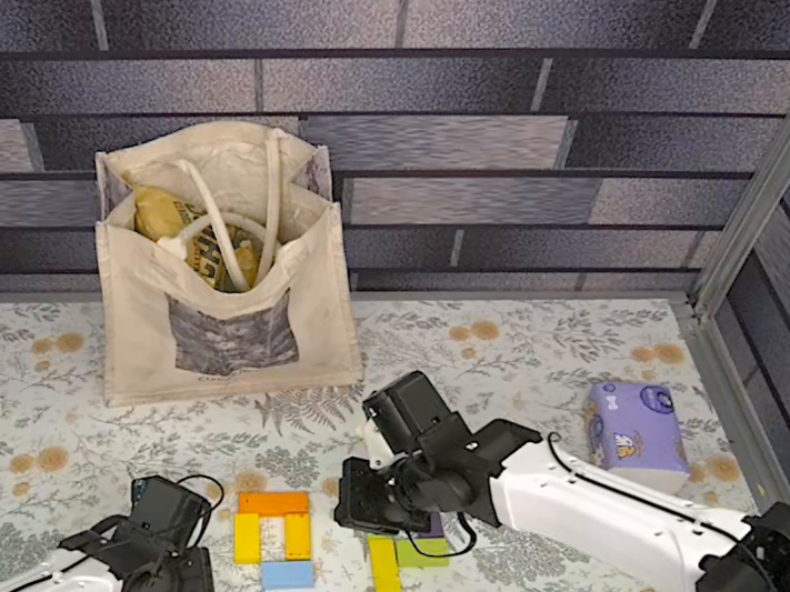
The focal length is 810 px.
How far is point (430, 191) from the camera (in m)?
1.137
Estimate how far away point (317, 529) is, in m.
0.988
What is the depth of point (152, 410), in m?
1.106
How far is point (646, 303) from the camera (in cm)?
123.9
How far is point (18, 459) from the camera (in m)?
1.055
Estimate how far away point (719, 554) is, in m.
0.494
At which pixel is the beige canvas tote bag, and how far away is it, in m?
(225, 256), 0.974 m
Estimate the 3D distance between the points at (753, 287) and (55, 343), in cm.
101.9
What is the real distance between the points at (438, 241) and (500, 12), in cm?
34.9
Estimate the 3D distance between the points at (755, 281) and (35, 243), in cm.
105.2
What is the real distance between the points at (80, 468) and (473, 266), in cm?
65.7
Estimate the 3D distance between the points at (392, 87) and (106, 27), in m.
0.357
